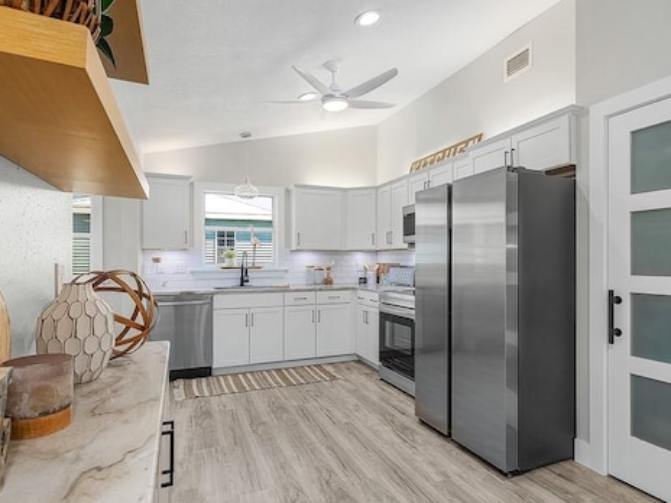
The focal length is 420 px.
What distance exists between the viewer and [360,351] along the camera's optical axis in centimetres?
504

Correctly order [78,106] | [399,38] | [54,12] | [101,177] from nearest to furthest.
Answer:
[54,12] → [78,106] → [101,177] → [399,38]

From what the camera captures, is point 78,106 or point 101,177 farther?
point 101,177

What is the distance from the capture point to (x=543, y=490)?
219cm

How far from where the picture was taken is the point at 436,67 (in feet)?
13.7

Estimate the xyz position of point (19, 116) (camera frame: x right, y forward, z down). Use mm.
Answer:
(-505, 697, -215)

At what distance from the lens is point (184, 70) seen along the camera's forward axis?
3.12 metres

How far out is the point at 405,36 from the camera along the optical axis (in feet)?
11.3

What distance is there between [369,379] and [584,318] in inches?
94.5

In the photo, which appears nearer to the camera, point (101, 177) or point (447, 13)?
point (101, 177)

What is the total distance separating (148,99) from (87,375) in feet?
9.97

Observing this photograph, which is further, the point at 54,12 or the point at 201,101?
the point at 201,101

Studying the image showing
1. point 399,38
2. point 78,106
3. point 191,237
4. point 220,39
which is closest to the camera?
point 78,106

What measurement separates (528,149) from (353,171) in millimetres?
3308

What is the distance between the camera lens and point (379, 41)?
3401mm

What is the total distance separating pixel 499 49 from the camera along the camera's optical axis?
3713mm

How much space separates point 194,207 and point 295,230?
127cm

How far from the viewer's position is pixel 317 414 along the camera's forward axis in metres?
3.38

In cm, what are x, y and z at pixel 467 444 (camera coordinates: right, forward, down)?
(87, 265, 127)

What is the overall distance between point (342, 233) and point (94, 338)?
15.3 feet

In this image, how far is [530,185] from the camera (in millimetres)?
2439

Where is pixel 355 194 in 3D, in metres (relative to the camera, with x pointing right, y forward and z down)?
(0.27, 5.65, -0.76)

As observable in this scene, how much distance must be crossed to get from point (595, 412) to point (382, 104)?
2.93 metres
